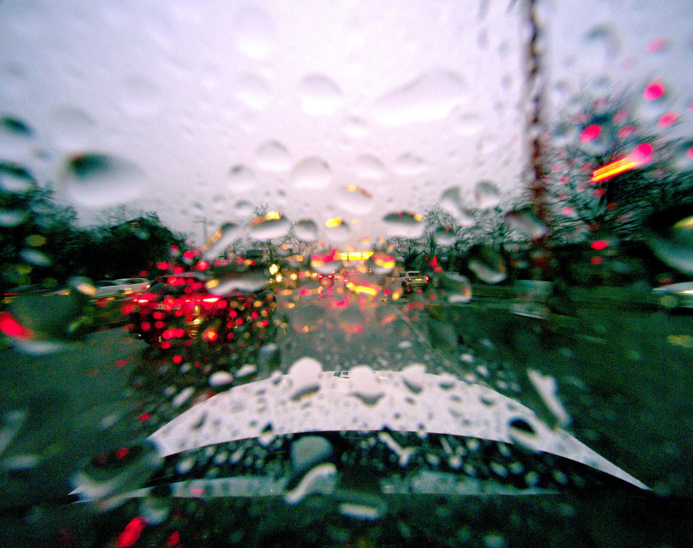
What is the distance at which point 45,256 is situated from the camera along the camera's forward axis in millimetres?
29635

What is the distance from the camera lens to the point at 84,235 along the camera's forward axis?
31497mm

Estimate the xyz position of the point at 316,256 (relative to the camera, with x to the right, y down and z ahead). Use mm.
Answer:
(-9832, -4358, 72470)

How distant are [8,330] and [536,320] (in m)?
14.0

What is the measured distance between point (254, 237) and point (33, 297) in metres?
18.2

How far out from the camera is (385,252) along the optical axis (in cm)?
7267

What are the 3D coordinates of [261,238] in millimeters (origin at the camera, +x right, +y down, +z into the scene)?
(-11010, -4064, 31850)

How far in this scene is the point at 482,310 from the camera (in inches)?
369

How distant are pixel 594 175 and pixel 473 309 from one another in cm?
706

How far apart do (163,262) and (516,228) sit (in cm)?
737

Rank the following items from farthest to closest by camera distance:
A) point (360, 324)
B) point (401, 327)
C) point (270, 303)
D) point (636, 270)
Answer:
point (360, 324)
point (636, 270)
point (270, 303)
point (401, 327)

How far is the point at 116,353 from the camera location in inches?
159

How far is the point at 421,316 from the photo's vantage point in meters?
9.02

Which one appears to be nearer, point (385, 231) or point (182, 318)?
point (182, 318)

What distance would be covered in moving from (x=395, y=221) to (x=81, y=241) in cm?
6082

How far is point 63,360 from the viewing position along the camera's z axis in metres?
3.98

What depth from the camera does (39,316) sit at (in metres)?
9.84

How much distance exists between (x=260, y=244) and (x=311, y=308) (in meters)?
29.5

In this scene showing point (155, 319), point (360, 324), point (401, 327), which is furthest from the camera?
point (360, 324)

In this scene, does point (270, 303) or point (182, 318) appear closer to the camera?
point (182, 318)

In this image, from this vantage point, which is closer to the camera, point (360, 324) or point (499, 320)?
point (499, 320)

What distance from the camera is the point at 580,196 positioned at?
19417 mm

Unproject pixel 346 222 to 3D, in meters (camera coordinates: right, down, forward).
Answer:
(-1.36, -13.67, 71.97)
